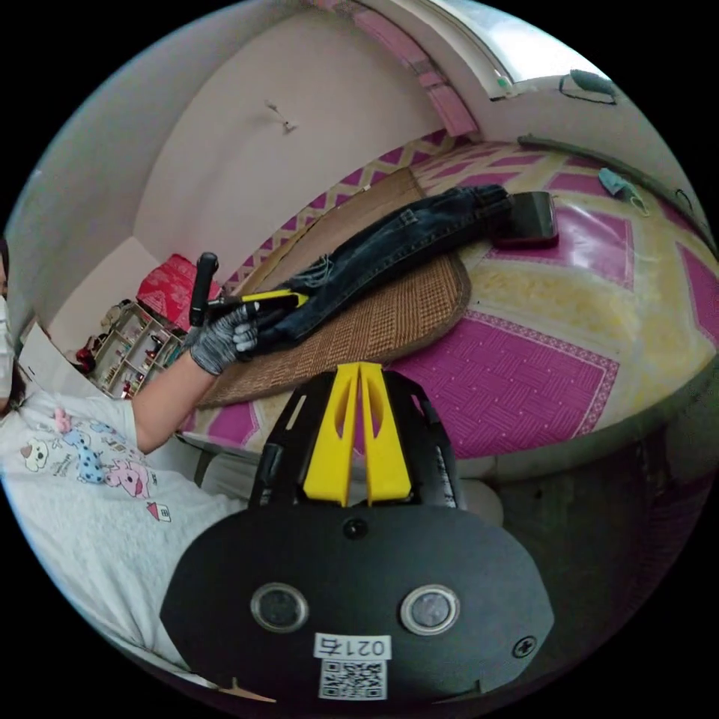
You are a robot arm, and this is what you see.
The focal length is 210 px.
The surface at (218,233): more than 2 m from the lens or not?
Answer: Yes
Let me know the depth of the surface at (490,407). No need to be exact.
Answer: 0.2 m
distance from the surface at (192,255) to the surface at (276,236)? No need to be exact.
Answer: 1.9 m
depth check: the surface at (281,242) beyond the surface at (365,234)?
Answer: Yes
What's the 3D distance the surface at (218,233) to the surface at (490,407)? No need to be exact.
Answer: 3.9 m
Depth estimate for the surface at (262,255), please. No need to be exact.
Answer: 2.8 m
